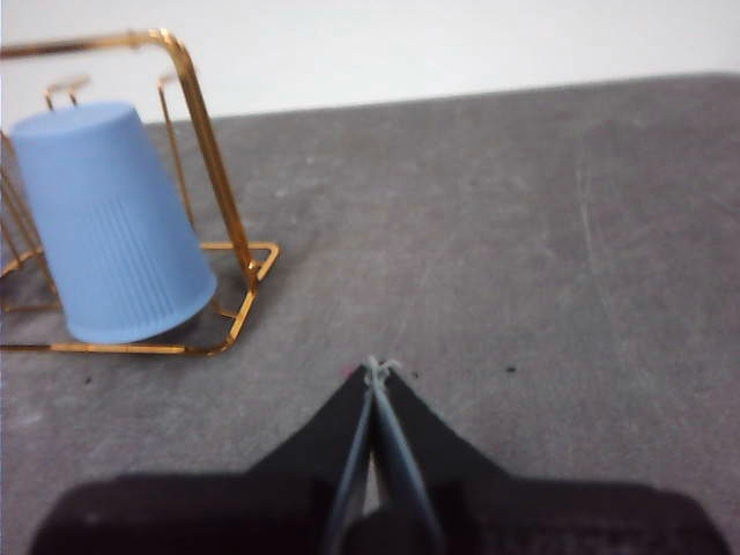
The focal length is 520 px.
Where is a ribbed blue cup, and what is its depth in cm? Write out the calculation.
Location: (130, 268)
Opposite edges: (79, 105), (152, 335)
Size in pixels = sqrt((152 - 79)^2 + (335 - 105)^2) = 241 px
Actual size: about 11.9 cm
Distance from the camera = focal length * actual size / size in pixels = 520 * 11.9 / 241 = 25.7 cm
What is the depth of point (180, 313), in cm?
28.1
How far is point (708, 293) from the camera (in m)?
0.322
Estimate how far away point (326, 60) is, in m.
0.692
